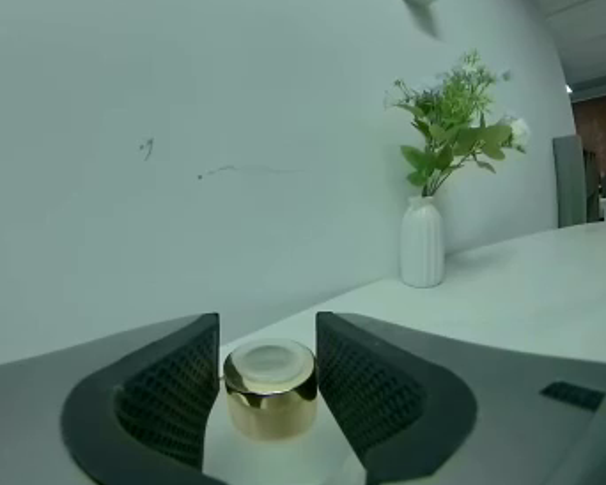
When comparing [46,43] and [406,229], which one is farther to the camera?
[406,229]

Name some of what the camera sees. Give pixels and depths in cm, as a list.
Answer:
- gold cap (270, 377): 9.6 cm
- vase (422, 243): 37.8 cm

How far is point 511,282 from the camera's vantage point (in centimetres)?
36.1

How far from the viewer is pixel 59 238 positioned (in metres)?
0.22

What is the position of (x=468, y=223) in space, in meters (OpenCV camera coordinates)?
(0.378, -0.031, 0.574)

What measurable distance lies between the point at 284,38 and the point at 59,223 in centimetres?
37.3

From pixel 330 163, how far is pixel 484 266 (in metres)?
0.33

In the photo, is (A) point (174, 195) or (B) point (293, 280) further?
(B) point (293, 280)

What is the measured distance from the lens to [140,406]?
62 mm

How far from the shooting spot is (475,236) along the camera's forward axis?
23.43 inches

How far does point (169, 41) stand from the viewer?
0.23 metres

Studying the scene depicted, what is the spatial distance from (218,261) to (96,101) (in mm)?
230

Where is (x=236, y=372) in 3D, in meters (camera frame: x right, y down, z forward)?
(-0.024, 0.049, 0.097)

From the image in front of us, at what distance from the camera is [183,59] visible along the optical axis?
24.8 cm

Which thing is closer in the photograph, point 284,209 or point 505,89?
point 284,209

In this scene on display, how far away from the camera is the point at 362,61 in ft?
1.24

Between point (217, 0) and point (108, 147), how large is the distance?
0.24 m

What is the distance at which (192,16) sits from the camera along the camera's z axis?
9.49 inches
